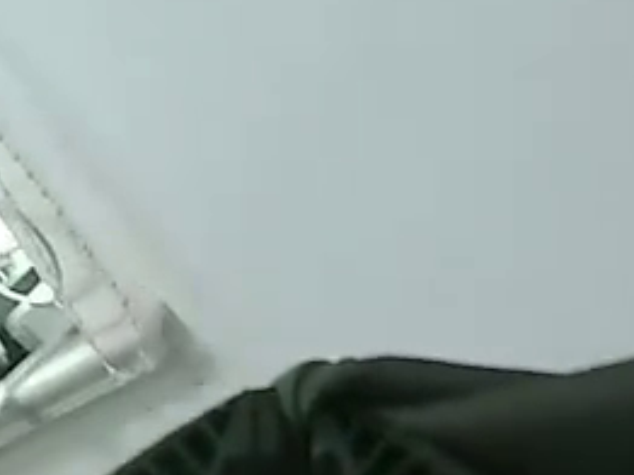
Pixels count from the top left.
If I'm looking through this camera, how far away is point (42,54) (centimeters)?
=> 64.9
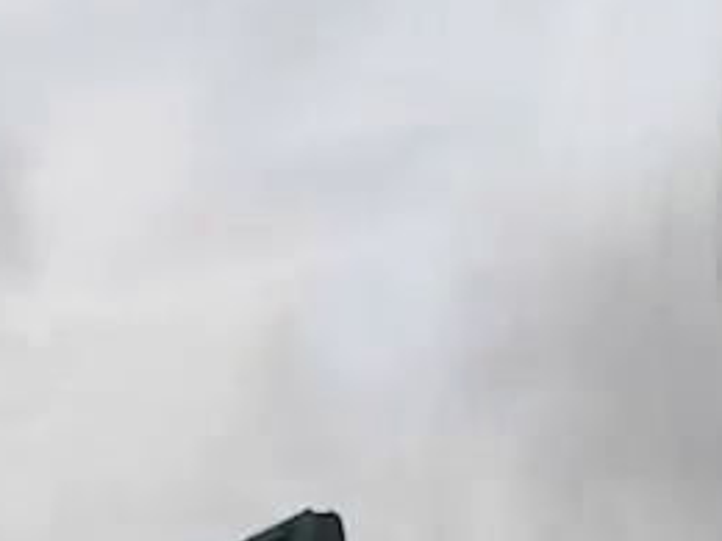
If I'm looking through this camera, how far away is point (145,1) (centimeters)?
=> 17.5
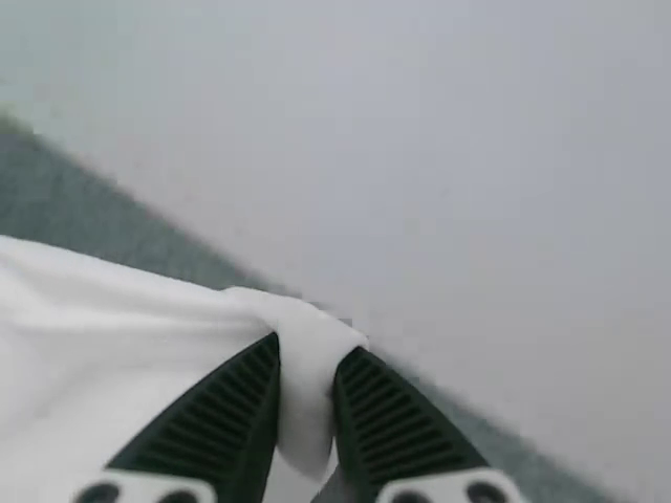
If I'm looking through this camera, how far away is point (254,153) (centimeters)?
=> 28.4
